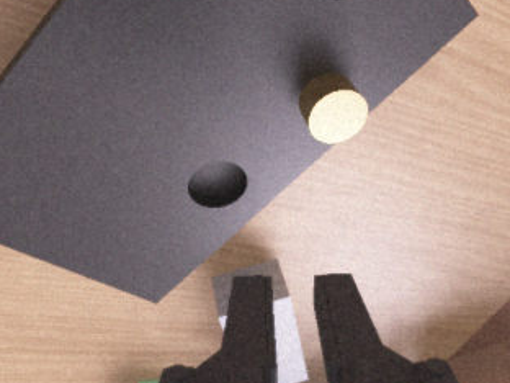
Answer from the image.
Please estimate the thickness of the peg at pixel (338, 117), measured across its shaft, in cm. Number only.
2.1
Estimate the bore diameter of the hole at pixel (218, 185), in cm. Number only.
2.4
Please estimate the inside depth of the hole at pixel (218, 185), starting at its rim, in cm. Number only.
0.7
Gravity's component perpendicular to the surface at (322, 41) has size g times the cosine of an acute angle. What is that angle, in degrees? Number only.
0
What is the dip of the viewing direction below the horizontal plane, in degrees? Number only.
47
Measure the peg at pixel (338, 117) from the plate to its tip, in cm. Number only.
1.3
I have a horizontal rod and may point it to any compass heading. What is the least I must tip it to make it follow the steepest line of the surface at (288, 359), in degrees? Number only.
0
